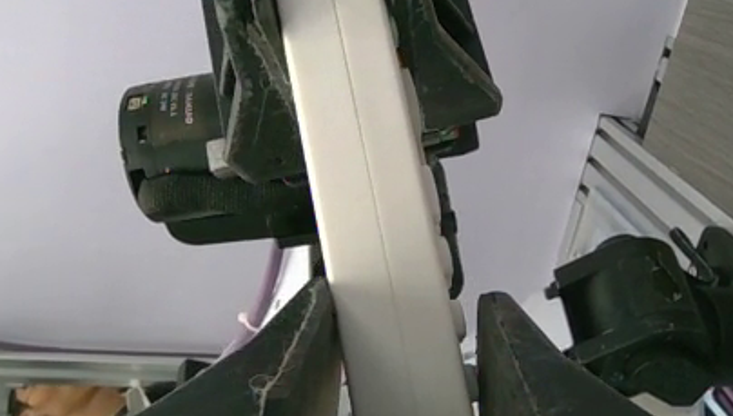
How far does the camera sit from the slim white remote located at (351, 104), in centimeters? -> ~13.5 cm
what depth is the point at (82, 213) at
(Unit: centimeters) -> ~70.4 cm
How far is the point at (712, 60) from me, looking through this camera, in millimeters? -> ~578 mm
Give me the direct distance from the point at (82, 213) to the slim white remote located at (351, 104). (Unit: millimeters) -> ~619 mm
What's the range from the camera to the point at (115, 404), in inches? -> ~31.3 in
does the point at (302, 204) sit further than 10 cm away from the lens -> Yes
